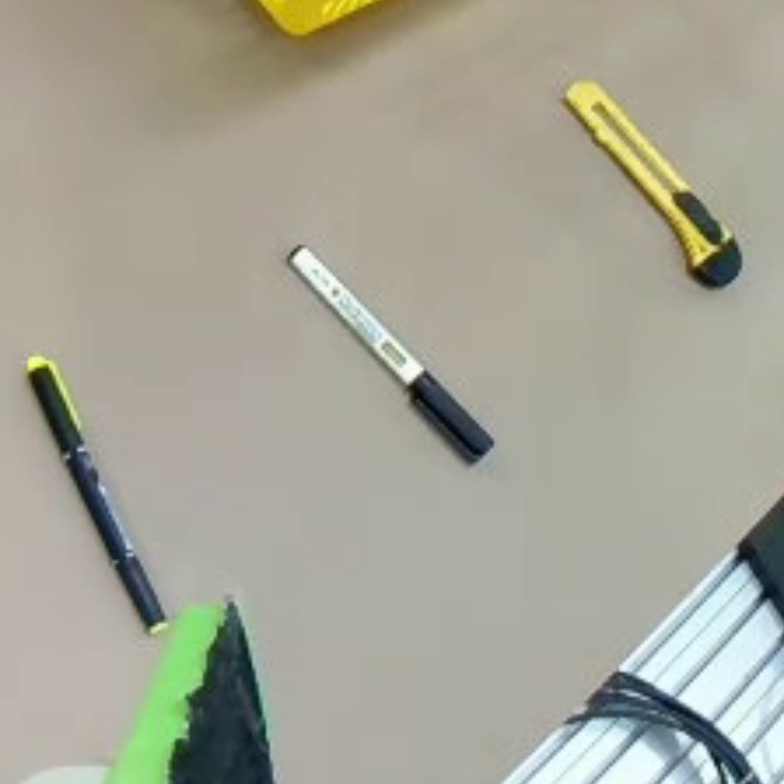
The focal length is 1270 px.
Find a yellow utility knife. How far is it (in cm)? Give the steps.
Pixel: (715, 257)
Edges: (587, 83), (731, 281)
Size in pixels = sqrt((731 - 587)**2 + (281 - 83)**2) = 245 px
Physical size ~ 14.3 cm
Depth = focal length * physical size / size in pixels = 1270 * 14.3 / 245 = 74.1 cm
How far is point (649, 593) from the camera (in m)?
0.611
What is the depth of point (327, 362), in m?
0.603
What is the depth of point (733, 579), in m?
0.798
